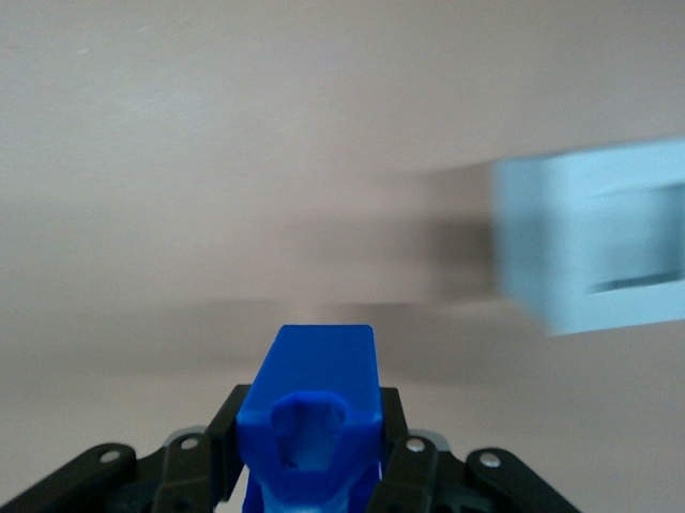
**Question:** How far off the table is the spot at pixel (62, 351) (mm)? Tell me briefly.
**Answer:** The spot at pixel (62, 351) is 0 mm above the table.

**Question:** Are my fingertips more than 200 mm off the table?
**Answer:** No.

